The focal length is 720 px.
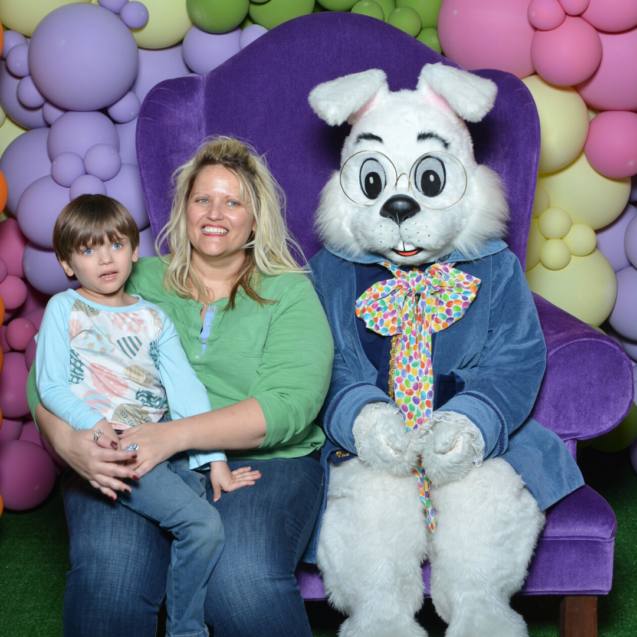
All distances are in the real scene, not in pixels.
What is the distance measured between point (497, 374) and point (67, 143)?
1.51 m

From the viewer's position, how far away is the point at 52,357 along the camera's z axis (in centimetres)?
140

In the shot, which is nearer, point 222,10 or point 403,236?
point 403,236

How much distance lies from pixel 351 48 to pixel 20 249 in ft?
4.37

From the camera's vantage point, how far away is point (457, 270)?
65.5 inches

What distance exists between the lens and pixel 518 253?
6.32 feet

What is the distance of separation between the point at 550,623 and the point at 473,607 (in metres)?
0.61

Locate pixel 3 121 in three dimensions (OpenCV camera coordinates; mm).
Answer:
(-1109, -694, 2529)

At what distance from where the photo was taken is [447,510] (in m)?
1.46

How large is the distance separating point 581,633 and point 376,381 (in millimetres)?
717

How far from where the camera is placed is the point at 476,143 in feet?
6.36

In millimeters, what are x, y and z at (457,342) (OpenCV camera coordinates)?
(321, 55, 1661)

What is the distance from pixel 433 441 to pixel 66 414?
0.72 m

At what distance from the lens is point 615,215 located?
2.49 meters

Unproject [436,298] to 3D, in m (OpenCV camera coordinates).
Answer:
(0.27, -0.05, 1.66)

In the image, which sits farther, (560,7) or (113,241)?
(560,7)

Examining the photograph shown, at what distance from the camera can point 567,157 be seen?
7.44 ft

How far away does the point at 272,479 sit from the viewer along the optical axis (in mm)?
1477

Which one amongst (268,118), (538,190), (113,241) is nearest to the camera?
(113,241)

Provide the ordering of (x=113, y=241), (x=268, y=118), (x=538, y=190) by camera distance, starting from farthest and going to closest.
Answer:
(x=538, y=190) → (x=268, y=118) → (x=113, y=241)

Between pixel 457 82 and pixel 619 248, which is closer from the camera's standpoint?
pixel 457 82

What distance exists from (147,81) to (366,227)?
4.05 ft

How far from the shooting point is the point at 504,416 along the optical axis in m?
1.53
